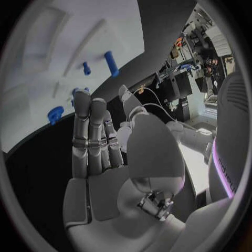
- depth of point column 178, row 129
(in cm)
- 32.8 cm.
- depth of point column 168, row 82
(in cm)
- 88.5 cm.
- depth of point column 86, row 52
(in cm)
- 8.5 cm.
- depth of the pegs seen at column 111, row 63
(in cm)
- 11.2 cm.
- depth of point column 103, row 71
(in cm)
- 17.0 cm.
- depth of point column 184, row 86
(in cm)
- 72.6 cm.
